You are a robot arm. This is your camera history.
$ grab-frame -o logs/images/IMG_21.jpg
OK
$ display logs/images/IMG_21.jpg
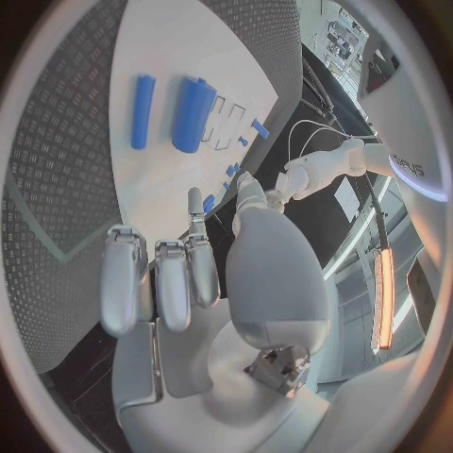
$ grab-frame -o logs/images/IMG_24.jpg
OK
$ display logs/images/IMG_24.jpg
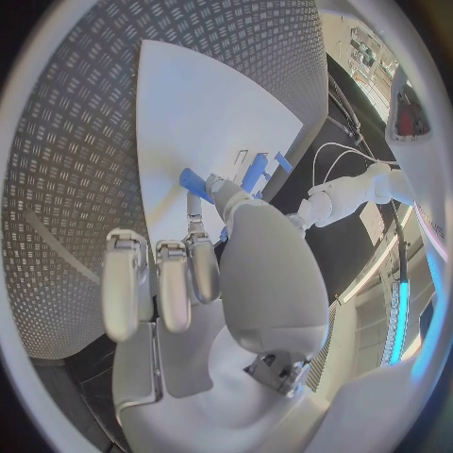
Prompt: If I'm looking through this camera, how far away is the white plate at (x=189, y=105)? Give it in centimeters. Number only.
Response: 7.8

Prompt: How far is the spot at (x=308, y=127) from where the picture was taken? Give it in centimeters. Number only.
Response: 32.5

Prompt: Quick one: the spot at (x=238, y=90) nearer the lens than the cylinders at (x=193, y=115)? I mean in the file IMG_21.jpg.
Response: no

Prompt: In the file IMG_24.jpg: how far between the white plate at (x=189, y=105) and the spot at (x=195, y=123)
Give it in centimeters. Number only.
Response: 1.6

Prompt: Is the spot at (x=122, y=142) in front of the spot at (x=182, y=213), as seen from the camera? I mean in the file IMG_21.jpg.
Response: yes

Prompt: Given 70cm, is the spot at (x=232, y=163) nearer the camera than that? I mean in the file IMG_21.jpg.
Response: yes

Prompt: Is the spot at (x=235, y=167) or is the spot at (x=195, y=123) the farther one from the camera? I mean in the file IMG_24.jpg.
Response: spot at (x=235, y=167)

